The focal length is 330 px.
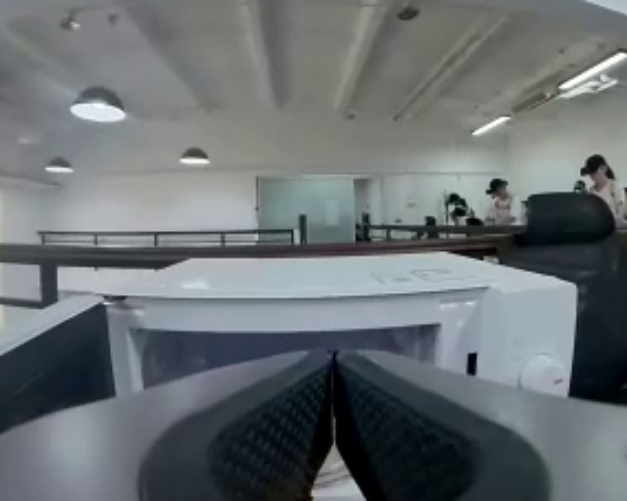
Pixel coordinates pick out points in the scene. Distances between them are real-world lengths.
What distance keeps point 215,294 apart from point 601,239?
122.8 cm

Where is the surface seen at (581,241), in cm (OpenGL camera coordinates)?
(88.9, -0.3, -92.3)

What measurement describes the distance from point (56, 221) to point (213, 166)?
2842 millimetres

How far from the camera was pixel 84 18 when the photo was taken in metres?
2.641

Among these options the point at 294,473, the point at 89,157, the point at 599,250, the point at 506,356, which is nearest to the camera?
the point at 294,473

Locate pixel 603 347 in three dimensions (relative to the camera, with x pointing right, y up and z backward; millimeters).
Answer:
(952, -366, -891)

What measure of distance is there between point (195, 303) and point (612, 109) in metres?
6.081

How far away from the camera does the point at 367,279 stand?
1.117 ft

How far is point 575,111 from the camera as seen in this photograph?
4.057m

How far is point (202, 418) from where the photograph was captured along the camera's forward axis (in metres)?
0.074

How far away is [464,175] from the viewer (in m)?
4.990

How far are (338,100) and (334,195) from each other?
4.964ft

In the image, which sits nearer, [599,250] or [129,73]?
[599,250]

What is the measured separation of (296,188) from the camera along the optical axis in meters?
5.118

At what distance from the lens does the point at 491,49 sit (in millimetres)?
3305

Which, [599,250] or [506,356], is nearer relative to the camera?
[506,356]

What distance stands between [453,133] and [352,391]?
5.730 metres

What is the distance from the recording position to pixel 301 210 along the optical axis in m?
5.156

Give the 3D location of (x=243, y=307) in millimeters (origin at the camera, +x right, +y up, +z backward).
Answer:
(-57, -48, -276)

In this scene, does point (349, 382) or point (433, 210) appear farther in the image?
point (433, 210)

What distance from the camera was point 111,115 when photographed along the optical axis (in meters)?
2.718

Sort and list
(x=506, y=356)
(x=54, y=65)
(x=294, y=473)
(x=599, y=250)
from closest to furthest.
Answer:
(x=294, y=473) < (x=506, y=356) < (x=599, y=250) < (x=54, y=65)

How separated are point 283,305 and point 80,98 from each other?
3.217 m
